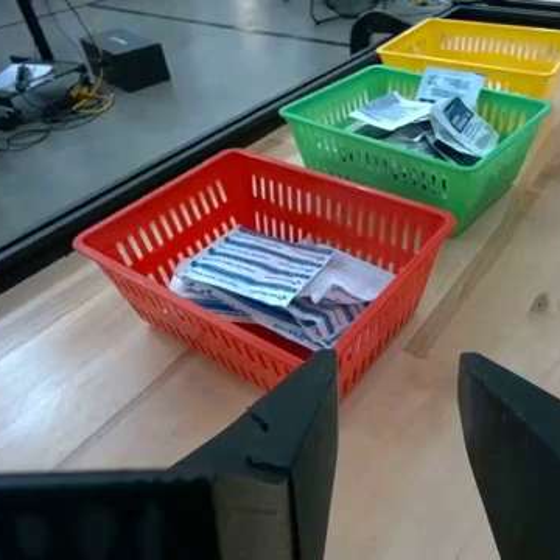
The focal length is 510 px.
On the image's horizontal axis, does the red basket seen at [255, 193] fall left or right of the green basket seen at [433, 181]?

Left.

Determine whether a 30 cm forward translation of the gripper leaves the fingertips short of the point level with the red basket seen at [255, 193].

No.

